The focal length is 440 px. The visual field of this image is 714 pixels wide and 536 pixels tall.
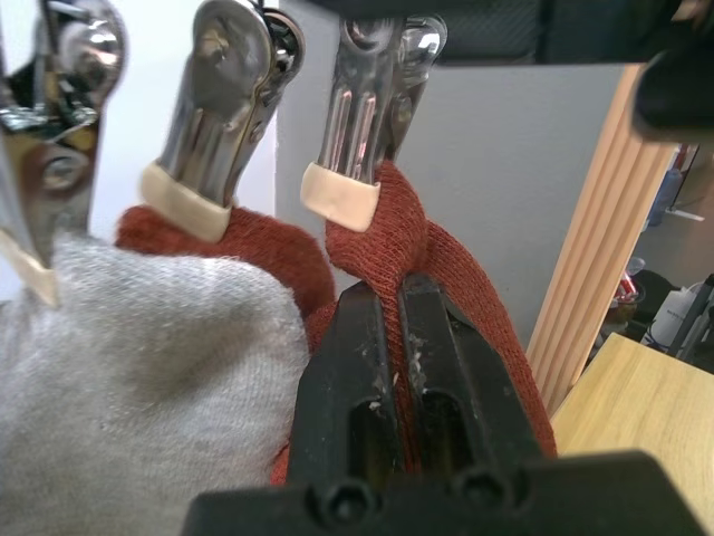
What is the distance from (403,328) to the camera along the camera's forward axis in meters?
0.08

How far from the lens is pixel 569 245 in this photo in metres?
0.32

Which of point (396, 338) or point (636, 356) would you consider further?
point (636, 356)

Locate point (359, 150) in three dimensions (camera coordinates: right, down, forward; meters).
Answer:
(0.000, -0.024, 0.093)

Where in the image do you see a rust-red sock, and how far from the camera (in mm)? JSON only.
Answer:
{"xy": [250, 239], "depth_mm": 83}

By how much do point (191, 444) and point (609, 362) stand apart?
466mm

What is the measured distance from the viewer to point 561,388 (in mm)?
358

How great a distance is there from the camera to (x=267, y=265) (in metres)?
0.08

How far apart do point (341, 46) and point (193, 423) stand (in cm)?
8.3

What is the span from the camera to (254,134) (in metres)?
0.09

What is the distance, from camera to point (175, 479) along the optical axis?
3.53 inches

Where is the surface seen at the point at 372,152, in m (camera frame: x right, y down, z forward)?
(0.002, -0.024, 0.093)

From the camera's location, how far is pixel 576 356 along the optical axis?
1.131 feet

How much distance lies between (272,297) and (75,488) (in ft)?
0.21

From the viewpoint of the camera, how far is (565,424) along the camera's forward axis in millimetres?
356

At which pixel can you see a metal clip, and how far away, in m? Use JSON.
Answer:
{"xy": [357, 124], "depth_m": 0.091}

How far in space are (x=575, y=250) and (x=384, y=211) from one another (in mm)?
268

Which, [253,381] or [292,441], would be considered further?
[253,381]

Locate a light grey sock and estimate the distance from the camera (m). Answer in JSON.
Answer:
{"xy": [135, 369], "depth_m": 0.081}

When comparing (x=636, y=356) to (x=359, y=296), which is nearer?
(x=359, y=296)
